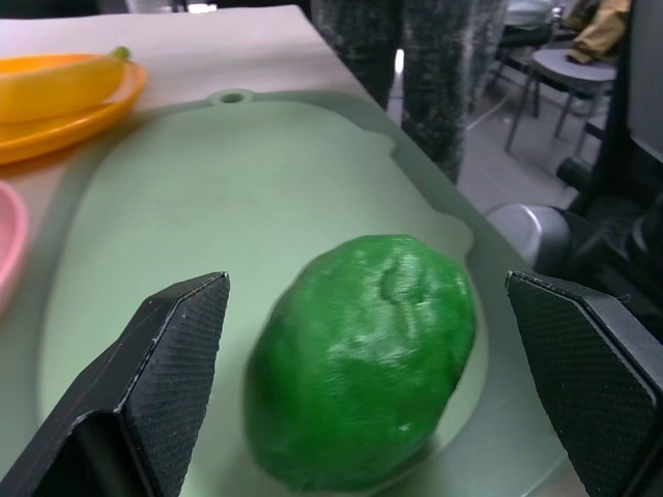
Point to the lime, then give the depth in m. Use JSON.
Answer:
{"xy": [363, 356], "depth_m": 0.086}

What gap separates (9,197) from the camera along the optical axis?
185mm

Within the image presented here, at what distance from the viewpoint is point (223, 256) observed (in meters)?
0.180

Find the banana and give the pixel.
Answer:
[57,85]

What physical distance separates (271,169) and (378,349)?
0.564 feet

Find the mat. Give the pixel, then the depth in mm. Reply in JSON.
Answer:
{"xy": [238, 186], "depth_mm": 224}

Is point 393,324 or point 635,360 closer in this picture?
point 635,360

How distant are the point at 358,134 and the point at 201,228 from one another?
129mm

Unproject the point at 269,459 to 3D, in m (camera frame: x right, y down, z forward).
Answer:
(-0.014, 0.046, 0.089)

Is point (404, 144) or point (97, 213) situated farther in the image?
point (404, 144)

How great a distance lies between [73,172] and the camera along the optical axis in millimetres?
239

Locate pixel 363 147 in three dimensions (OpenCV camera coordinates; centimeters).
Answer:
(2.0, -6.5, 25.7)

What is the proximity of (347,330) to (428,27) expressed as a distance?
65.6 cm

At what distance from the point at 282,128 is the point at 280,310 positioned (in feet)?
0.667

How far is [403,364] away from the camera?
87 millimetres

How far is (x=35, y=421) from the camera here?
0.403ft

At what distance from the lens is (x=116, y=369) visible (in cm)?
6.2

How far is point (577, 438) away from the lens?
7.4 cm

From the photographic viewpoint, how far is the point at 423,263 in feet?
0.345

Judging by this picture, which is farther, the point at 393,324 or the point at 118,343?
the point at 393,324
